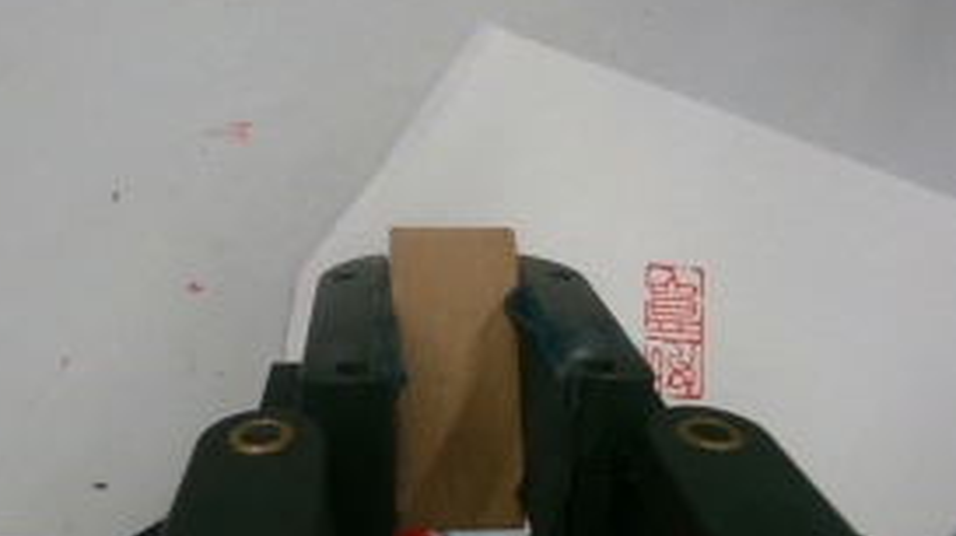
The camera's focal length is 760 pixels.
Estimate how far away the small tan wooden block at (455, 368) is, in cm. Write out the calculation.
Actual span ~ 3.9 cm
Endpoints: (452, 227), (460, 525)
Span in the image = sqrt((460 - 452)**2 + (525 - 227)**2) = 298 px
Depth = focal length * actual span / span in the image = 760 * 3.9 / 298 = 9.9 cm
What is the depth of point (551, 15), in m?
0.198
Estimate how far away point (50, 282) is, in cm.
18.0
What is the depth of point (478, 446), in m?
0.099
